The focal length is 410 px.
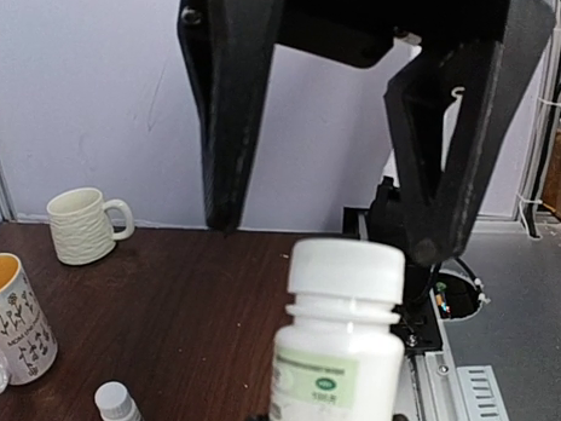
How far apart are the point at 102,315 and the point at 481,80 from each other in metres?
0.492

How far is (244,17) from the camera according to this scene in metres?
0.071

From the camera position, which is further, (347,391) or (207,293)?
(207,293)

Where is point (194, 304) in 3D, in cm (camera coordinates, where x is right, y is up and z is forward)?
(-10.7, -11.4, 48.3)

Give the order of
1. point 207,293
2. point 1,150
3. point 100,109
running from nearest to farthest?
point 207,293, point 100,109, point 1,150

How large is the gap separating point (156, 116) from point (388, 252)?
624 mm

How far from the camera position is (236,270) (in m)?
0.543

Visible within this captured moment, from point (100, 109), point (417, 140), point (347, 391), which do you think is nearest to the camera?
point (347, 391)

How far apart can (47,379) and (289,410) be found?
0.416m

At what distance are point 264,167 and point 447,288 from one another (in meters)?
0.339

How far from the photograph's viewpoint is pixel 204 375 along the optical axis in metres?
0.383

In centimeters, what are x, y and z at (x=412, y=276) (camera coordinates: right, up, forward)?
(14.9, -7.4, 43.7)

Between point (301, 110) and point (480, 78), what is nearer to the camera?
point (480, 78)

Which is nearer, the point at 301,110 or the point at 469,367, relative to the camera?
the point at 469,367

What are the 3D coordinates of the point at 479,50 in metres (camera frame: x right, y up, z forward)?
(0.051, 0.043, 0.092)

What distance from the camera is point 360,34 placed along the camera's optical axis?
0.126 meters

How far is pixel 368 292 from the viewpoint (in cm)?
7.7

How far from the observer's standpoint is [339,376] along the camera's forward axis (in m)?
0.072

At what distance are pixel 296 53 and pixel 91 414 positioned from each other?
0.525m

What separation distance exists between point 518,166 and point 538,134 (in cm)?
6.7

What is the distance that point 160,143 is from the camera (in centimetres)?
65.9

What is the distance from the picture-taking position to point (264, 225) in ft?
2.289

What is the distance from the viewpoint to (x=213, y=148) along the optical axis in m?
0.077
